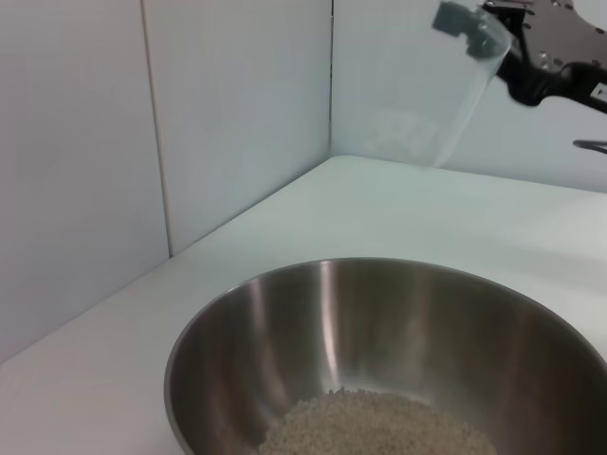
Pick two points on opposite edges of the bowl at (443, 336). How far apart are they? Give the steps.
Actual size ≈ 21.9 cm
Edges: (170, 356), (599, 356)
Size in the image = 599 − 170 = 429 px
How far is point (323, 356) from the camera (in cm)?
40.0
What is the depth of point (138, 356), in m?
0.44
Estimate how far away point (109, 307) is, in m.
0.51
